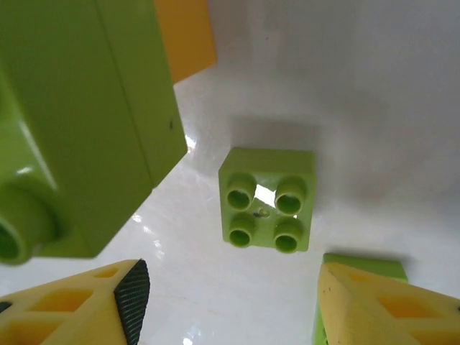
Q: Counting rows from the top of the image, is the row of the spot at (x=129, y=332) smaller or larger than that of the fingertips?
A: larger
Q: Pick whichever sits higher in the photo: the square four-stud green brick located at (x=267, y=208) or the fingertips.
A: the square four-stud green brick located at (x=267, y=208)
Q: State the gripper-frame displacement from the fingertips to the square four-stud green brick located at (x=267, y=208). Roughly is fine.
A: right 12mm, up 18mm and forward 11mm
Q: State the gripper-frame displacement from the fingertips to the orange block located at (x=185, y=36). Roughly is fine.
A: left 14mm, up 71mm and forward 19mm
